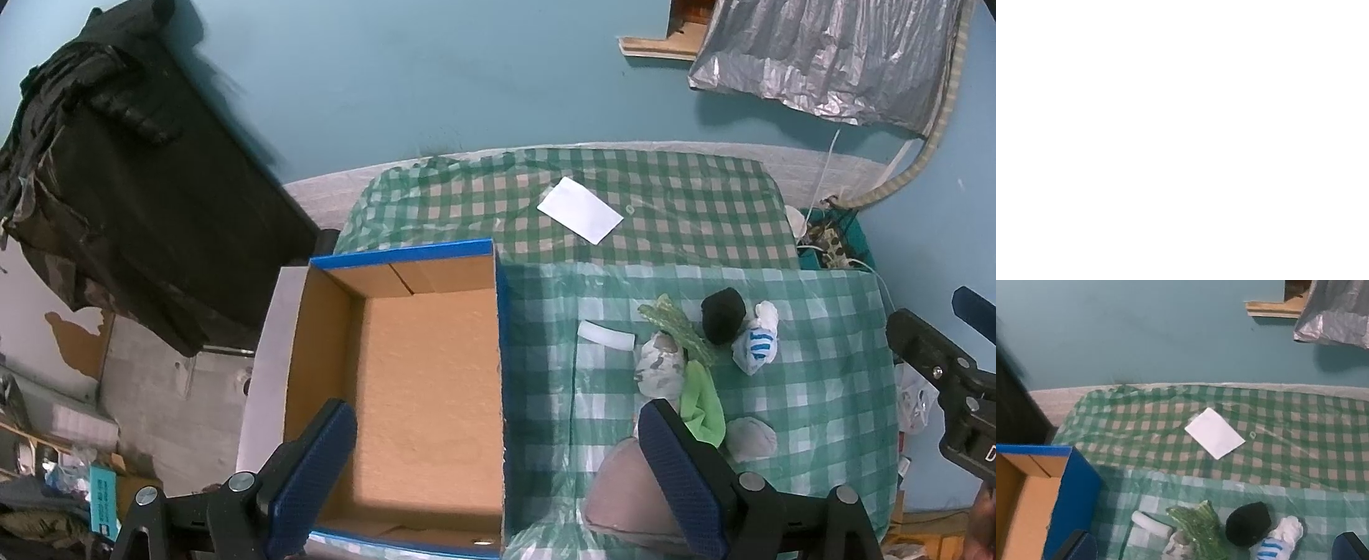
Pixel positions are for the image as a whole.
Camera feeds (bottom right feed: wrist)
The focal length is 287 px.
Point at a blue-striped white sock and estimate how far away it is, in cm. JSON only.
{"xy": [1274, 548], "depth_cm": 36.0}
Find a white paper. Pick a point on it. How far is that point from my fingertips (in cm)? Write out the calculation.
Where the fingertips would meet: pixel (1216, 532), depth ≈ 12.9 cm
White paper: pixel (1215, 433), depth ≈ 92.9 cm
Forward = object depth - fingertip depth = 92.9 - 12.9 = 80.0 cm
Right of the fingertips ≈ 0.4 cm
Down from the fingertips ≈ -10.3 cm
Distance = √(forward² + right² + down²) = √(80.0² + 0.4² + (-10.3)²) = 80.7 cm
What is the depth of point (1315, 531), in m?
0.412
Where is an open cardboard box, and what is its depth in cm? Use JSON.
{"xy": [1011, 516], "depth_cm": 47.2}
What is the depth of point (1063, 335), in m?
0.849
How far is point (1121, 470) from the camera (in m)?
0.507
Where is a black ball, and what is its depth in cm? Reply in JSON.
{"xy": [1249, 522], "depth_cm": 38.2}
